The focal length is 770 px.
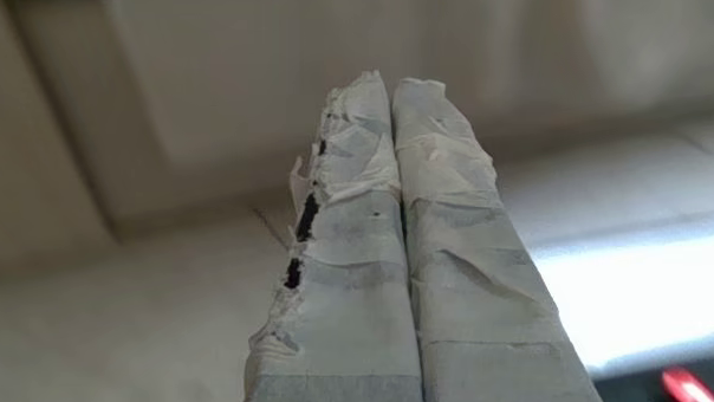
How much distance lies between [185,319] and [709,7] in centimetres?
54.8

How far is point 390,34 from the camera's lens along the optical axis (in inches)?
20.02

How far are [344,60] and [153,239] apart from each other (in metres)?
0.365

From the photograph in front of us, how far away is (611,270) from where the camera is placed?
59.2 cm

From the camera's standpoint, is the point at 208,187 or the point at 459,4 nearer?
the point at 459,4

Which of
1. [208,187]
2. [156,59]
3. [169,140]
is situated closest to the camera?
[156,59]

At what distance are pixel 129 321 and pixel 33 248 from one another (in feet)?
0.474

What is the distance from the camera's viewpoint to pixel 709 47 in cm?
64.9

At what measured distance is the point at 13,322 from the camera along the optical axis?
74.5cm

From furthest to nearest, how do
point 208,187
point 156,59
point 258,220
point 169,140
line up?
point 258,220 > point 208,187 > point 169,140 > point 156,59

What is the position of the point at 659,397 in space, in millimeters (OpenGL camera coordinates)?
(214, -139, -566)

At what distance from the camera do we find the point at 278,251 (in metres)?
0.812

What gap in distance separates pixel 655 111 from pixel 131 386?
619 millimetres

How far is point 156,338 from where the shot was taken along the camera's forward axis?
762 mm

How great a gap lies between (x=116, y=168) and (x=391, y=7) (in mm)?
246

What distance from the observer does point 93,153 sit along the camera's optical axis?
21.57 inches

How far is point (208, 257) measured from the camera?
2.607ft

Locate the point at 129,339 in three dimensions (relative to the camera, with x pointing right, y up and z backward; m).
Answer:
(-0.224, -0.136, -0.757)

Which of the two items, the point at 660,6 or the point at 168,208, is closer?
the point at 660,6

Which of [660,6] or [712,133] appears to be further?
[712,133]

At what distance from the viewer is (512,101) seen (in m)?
0.635

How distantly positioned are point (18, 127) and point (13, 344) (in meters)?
0.366

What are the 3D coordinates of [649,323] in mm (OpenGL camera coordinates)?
(214, -89, -582)
